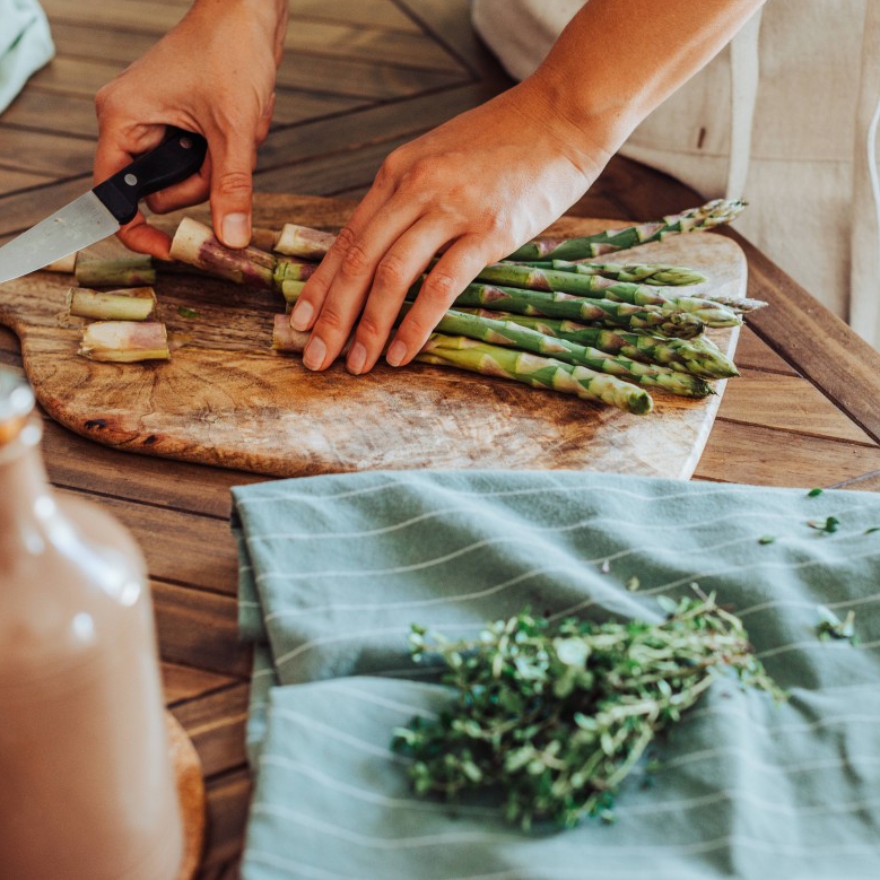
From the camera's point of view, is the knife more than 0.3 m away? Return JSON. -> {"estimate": true}
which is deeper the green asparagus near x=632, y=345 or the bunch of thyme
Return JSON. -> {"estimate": "green asparagus"}
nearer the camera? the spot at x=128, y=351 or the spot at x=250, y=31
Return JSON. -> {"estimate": "spot at x=128, y=351"}
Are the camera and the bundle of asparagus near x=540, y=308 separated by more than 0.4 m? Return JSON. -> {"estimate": true}
